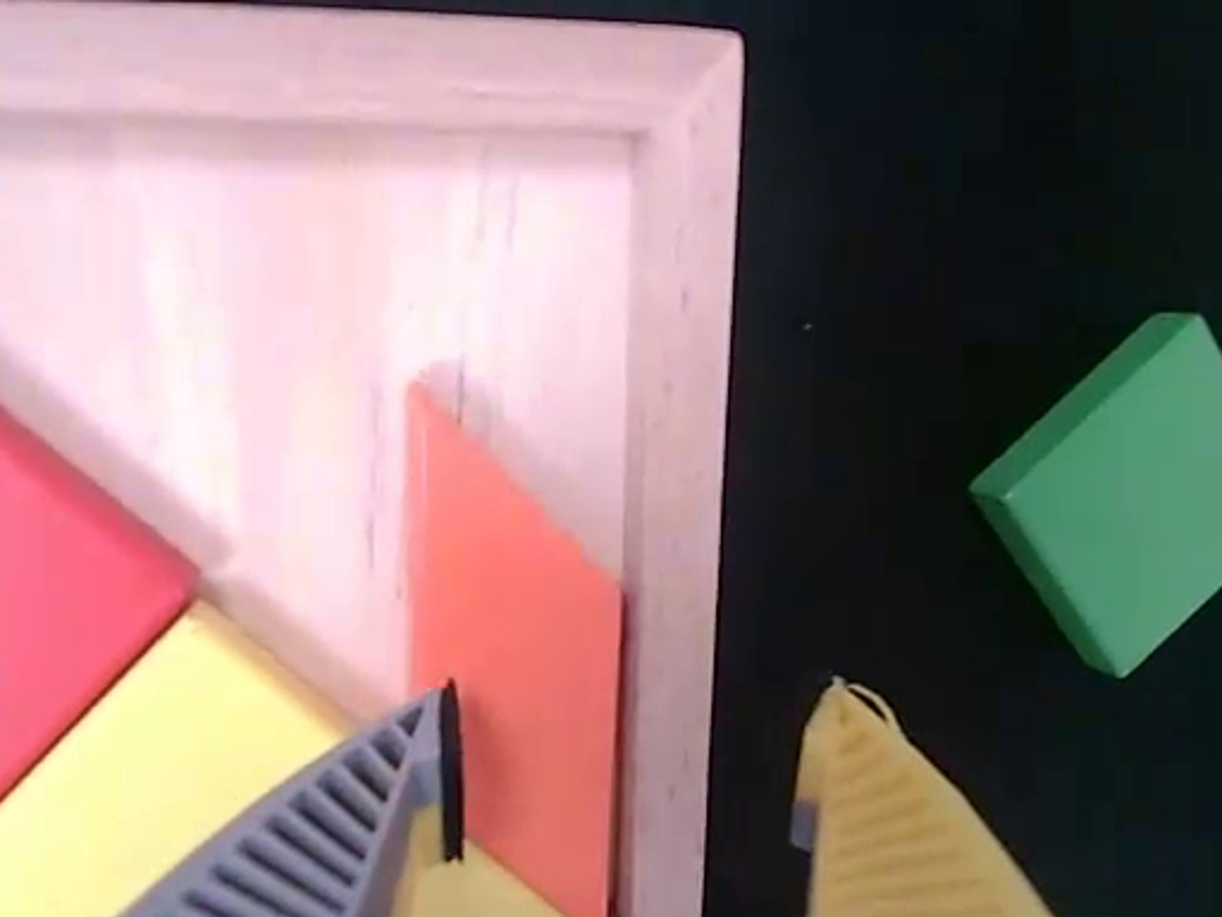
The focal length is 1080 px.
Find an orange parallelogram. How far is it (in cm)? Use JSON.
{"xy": [519, 693], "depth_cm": 13.9}
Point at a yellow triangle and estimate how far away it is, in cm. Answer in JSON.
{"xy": [137, 839], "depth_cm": 13.2}
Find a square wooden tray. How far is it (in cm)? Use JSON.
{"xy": [683, 476], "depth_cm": 13.5}
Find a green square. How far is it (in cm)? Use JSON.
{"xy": [1139, 490], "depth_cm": 14.3}
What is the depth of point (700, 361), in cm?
13.2
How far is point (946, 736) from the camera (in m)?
0.158
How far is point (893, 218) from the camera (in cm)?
13.7
